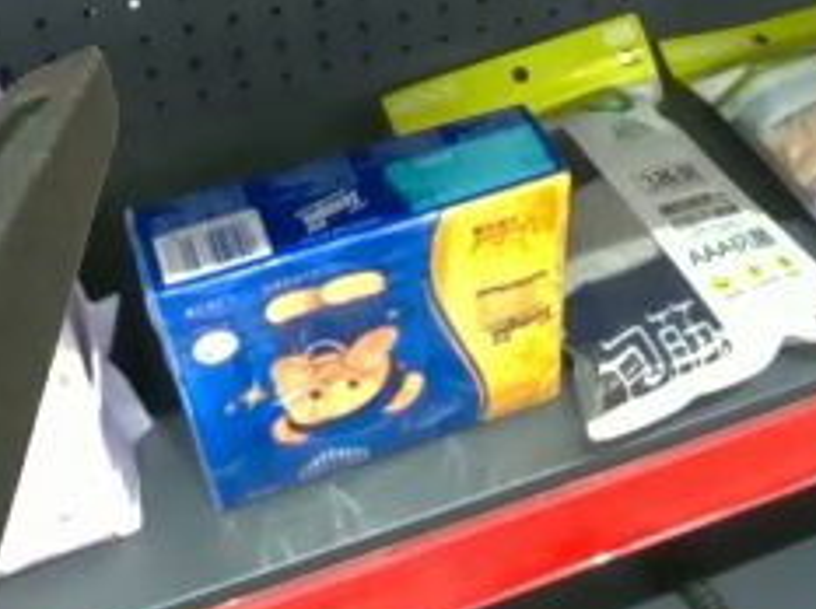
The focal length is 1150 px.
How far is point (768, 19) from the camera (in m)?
0.737
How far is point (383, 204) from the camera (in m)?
0.424
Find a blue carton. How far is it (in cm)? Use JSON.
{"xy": [348, 309], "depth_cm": 43.2}
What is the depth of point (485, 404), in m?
0.507
